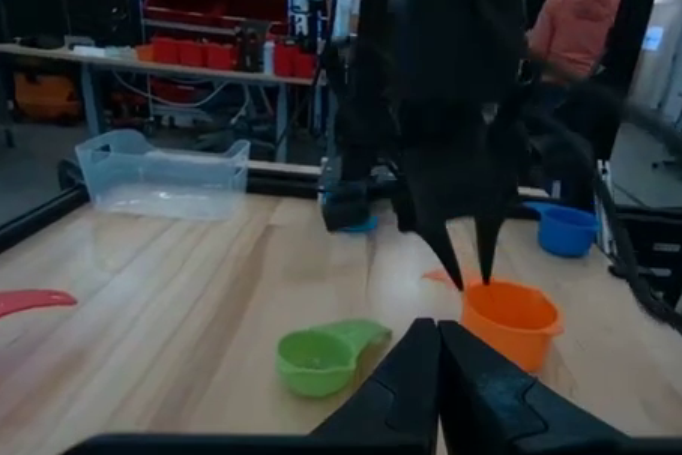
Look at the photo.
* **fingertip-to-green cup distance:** 29.0 centimeters
